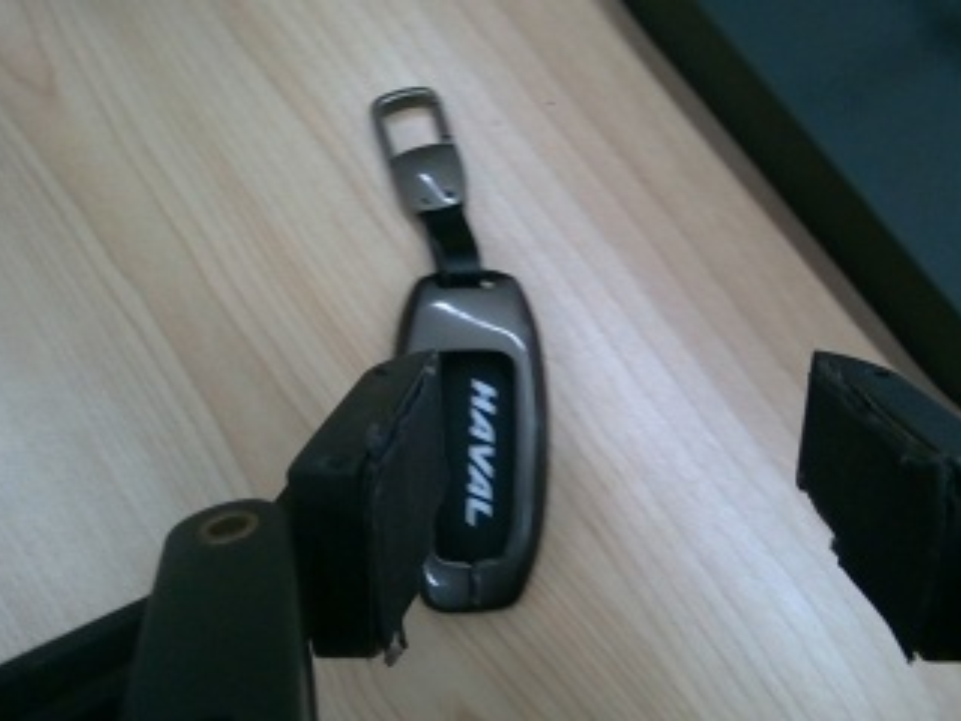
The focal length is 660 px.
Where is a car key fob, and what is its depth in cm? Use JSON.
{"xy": [466, 313], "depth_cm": 17.3}
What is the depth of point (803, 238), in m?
0.207
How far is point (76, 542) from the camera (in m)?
0.169
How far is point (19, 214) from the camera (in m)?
0.184
